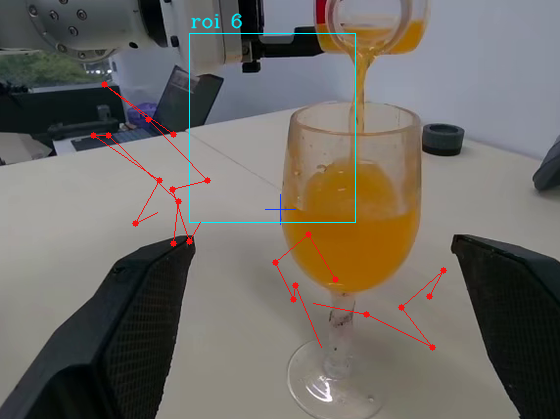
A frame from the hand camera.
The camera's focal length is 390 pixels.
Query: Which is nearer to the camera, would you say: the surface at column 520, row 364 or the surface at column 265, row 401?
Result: the surface at column 520, row 364
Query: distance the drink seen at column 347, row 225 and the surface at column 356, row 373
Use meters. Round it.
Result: 0.14 m
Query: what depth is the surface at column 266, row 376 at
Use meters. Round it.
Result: 0.25 m
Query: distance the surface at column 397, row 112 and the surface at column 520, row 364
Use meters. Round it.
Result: 0.14 m
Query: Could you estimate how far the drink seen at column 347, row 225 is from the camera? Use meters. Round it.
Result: 0.17 m
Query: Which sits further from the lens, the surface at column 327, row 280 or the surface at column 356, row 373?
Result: the surface at column 356, row 373
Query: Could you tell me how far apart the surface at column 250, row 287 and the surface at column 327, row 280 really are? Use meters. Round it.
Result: 0.16 m
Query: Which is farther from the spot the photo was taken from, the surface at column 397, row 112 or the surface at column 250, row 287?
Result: the surface at column 250, row 287
